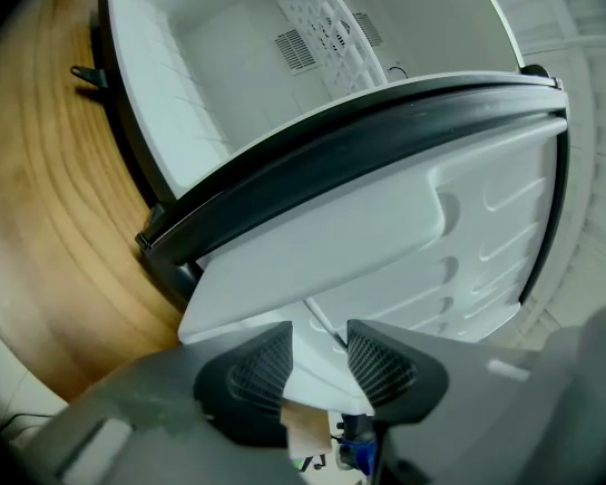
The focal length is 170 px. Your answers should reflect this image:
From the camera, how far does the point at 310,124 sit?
0.07 m

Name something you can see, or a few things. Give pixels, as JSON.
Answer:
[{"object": "wire shelf", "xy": [312, 12]}]

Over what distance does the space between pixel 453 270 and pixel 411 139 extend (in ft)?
0.42

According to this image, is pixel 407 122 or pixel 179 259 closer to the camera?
pixel 407 122

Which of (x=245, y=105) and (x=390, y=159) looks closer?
(x=390, y=159)

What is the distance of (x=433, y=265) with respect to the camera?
4.65 inches

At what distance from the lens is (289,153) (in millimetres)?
79

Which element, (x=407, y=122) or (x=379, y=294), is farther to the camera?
(x=379, y=294)

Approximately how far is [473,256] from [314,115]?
0.18 metres

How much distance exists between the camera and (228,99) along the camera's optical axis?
0.25 m

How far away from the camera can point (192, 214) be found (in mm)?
95

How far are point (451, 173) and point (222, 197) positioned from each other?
126 mm

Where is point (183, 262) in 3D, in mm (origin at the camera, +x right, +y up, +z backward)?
(-85, -15, -107)

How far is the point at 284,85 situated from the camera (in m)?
0.24

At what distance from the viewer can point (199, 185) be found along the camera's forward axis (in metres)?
0.09

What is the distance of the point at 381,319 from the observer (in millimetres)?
152

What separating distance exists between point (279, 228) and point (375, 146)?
66 mm

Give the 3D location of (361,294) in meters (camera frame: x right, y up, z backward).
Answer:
(0.048, -0.044, -0.133)
